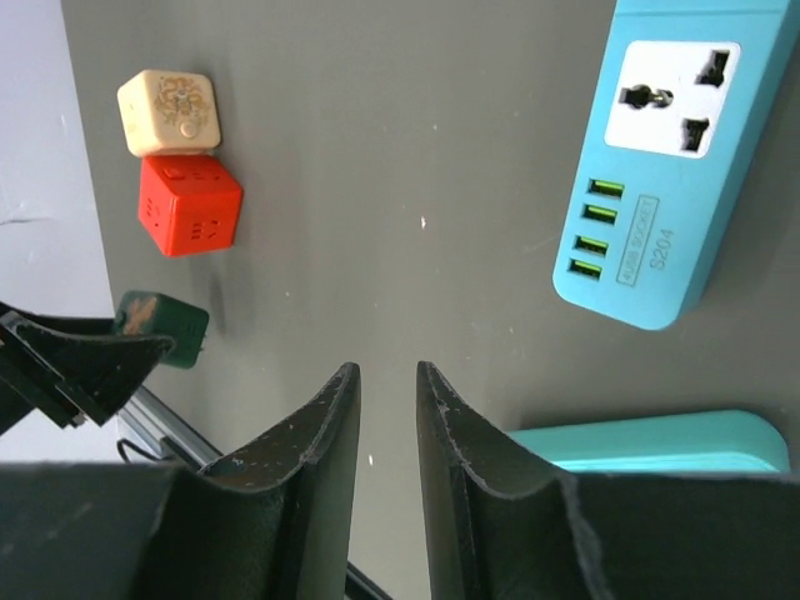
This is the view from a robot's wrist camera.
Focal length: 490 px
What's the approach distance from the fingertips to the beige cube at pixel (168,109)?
27.3 centimetres
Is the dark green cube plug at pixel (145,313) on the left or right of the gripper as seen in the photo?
left
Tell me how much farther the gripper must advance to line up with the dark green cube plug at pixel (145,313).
17.7 centimetres
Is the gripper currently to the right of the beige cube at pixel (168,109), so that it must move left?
yep
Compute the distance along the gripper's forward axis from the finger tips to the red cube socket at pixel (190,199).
21.9 centimetres
